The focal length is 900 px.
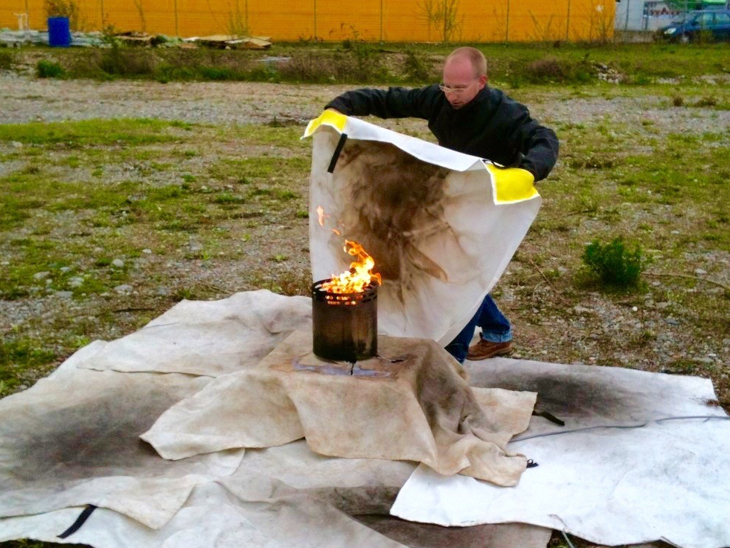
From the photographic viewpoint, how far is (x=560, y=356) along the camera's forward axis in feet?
18.0

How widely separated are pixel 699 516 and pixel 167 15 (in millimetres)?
28286

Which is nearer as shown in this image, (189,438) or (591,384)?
(189,438)

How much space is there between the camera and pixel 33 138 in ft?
39.1

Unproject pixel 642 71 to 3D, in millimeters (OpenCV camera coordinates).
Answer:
(7026, -5132, 22702)

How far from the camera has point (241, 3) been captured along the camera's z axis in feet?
96.9

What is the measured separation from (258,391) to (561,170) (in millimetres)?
7429

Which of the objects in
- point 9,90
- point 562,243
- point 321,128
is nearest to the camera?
point 321,128

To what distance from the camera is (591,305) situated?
6311 mm

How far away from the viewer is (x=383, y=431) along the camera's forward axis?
4.11 meters

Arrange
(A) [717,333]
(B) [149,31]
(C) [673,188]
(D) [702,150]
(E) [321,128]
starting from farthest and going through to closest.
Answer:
(B) [149,31]
(D) [702,150]
(C) [673,188]
(A) [717,333]
(E) [321,128]

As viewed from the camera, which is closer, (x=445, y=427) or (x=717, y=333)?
(x=445, y=427)

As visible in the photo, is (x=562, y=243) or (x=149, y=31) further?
(x=149, y=31)

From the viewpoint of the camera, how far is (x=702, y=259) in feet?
24.0

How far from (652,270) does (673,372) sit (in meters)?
1.99

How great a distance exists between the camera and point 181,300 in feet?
20.4

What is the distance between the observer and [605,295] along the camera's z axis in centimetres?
651

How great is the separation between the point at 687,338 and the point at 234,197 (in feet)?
16.4

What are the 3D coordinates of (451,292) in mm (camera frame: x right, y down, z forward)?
(451, 99, 4692)

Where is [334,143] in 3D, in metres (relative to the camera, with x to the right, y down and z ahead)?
(-0.16, -0.69, 4.77)

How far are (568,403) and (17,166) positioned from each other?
7797mm

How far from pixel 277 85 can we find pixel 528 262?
500 inches

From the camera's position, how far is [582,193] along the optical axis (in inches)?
380
